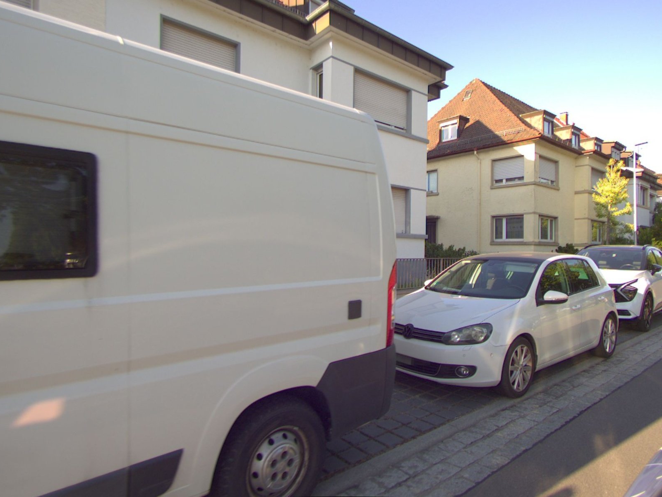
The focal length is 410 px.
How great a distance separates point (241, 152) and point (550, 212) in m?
23.0

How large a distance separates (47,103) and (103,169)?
0.29 m

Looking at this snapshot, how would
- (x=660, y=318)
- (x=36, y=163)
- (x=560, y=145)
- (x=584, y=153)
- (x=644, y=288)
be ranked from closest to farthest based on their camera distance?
(x=36, y=163) → (x=644, y=288) → (x=660, y=318) → (x=560, y=145) → (x=584, y=153)

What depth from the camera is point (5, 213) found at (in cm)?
153

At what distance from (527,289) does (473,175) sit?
20.2 metres

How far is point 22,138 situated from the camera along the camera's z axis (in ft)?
5.04

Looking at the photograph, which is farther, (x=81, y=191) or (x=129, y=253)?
(x=129, y=253)

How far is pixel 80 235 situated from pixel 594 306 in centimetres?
585

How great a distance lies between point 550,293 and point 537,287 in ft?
0.49

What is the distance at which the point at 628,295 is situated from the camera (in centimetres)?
733

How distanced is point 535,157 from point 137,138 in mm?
22293

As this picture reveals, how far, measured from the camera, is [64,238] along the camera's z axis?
164 cm

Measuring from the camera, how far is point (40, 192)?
1600 mm

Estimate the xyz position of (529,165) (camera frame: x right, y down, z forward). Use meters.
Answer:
(10.27, -4.15, 20.84)

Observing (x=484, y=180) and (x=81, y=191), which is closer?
(x=81, y=191)

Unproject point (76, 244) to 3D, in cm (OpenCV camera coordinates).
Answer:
(-100, -1, 165)

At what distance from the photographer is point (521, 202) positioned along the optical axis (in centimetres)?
2120

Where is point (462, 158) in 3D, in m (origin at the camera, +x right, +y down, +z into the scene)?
(7.80, -5.09, 23.93)

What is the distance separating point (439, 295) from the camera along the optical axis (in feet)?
16.0

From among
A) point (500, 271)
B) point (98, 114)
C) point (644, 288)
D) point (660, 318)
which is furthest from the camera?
point (660, 318)

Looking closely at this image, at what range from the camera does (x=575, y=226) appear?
2362 centimetres

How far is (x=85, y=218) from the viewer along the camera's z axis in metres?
1.65

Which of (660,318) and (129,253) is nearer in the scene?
(129,253)
